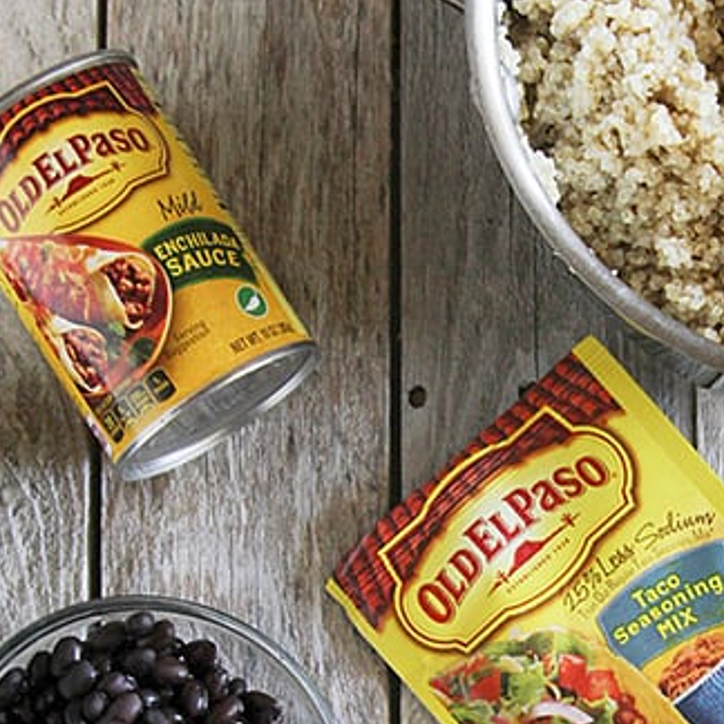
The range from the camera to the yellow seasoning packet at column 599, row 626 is 82.6 cm.
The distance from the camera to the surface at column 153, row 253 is 78.0 cm.
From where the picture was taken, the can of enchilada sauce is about 77.8 cm away.
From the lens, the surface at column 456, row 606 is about 82.7 cm away.
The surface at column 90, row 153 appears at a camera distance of 78.0 cm.
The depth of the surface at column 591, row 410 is 82.7 cm.
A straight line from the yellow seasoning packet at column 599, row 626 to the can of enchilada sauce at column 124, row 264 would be 16.8 cm long.
